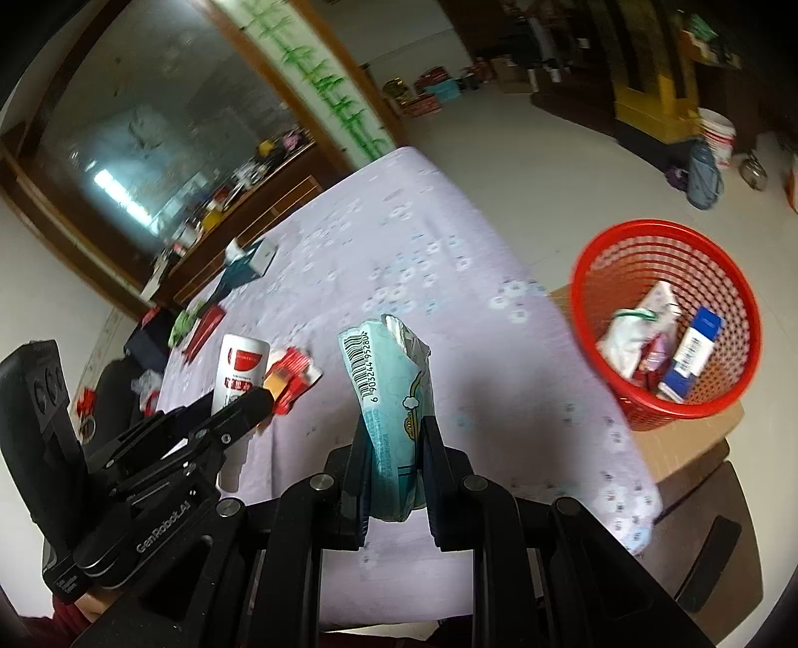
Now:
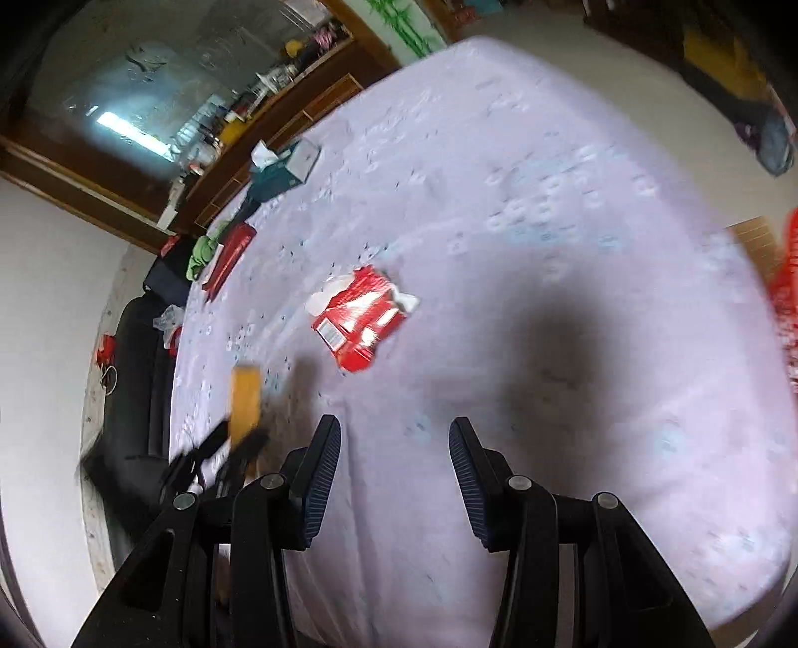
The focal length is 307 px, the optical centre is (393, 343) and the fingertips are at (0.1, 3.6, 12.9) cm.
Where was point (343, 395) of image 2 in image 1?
[271, 432]
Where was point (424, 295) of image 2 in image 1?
[322, 358]
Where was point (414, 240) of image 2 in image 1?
[322, 319]
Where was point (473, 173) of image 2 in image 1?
[363, 271]
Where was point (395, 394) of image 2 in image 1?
[301, 427]
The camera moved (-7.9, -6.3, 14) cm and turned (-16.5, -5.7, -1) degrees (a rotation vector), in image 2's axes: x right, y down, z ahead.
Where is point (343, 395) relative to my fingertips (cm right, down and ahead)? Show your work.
Match in image 1: (271, 432)
Lens distortion: too large to triangulate
Estimated depth ≈ 27.3 cm
Right of the camera = (x − centre x) × depth ÷ focal length = (343 − 393) × 27.3 ÷ 307 = -4.4 cm
Down from the camera = (y − centre y) × depth ÷ focal length = (395 − 343) × 27.3 ÷ 307 = 4.6 cm
From the fingertips = (right, down, depth) − fingertips = (-4.4, 4.6, 27.3) − (0.1, 3.6, 12.9) = (-4.5, 1.0, 14.4) cm
Between the fingers? no
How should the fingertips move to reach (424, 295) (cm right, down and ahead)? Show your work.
Match in image 1: (322, 358)
Lens distortion: small
Corrected for the turn = (322, 358) rotated by (16.5, 5.7, 1) degrees = (353, 268)
Disparity in x = 353 − 424 = -71 px
Pixels from centre = 353 − 393 = -40 px
Depth = (focal length × move right − pixels from centre × move ahead) ÷ disparity = (307 × (-7.9) − (-40) × 14) ÷ (-71) = (-2425.3 − (-560)) ÷ (-71) = -1865.3 ÷ (-71) = 26.3 cm
Right of the camera = (x − centre x) × depth ÷ focal length = (424 − 393) × 26.3 ÷ 307 = 2.7 cm
Down from the camera = (y − centre y) × depth ÷ focal length = (295 − 343) × 26.3 ÷ 307 = -4.1 cm
From the fingertips = (right, down, depth) − fingertips = (2.7, -4.1, 26.3) − (0.1, 3.6, 12.9) = (2.6, -7.7, 13.4) cm
Between the fingers? no
